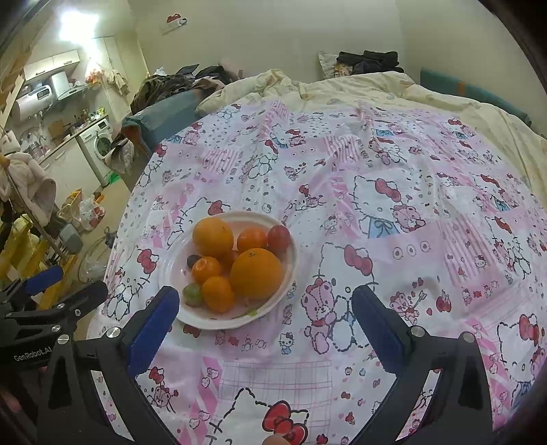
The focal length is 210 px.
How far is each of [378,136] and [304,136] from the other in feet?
0.65

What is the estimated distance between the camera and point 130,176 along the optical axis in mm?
732

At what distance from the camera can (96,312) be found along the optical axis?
0.26 meters

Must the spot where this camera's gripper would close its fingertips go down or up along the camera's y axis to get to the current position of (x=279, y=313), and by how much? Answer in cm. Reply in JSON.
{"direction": "down", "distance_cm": 6.2}

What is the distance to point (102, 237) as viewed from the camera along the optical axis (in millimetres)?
1294

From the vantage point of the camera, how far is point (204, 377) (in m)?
0.19

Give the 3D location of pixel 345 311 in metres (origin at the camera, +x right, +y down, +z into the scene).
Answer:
(0.089, 0.092, 0.210)

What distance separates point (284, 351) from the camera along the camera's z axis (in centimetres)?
19.6

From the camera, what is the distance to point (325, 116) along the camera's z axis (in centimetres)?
61.8

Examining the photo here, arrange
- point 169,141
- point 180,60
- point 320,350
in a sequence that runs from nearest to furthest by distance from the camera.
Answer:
point 320,350
point 169,141
point 180,60

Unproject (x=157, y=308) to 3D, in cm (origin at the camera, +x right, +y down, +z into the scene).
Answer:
(-5.1, 3.8, 8.5)

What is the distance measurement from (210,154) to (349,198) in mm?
371

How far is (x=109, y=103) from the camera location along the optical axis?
1.88 meters

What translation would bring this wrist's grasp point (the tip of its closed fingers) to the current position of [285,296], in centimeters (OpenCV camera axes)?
(2.4, 4.7, 11.8)

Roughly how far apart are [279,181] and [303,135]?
0.725ft

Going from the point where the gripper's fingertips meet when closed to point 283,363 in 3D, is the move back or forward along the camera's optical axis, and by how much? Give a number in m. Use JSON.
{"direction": "forward", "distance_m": 0.058}

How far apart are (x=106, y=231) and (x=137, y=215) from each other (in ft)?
4.22

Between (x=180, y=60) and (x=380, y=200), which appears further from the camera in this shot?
(x=180, y=60)

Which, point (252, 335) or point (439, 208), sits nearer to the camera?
point (252, 335)

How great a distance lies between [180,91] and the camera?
27.89 inches

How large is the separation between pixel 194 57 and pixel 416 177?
1672 millimetres

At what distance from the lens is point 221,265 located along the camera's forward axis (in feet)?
0.92

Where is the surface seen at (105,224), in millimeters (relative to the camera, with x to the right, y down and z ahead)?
(-1355, -30, 1423)

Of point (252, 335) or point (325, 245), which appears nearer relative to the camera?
point (252, 335)

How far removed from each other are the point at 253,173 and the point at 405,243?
310mm

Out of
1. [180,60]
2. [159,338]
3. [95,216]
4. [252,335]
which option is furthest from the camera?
[95,216]

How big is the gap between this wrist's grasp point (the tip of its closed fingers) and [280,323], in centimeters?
11.5
